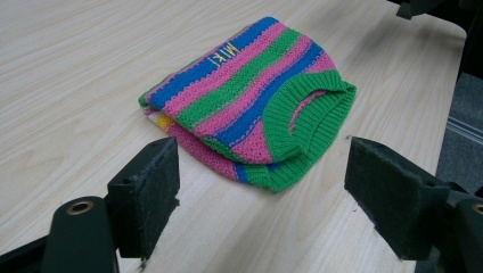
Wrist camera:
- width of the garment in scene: 13.1 centimeters
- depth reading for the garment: 20.3 centimeters
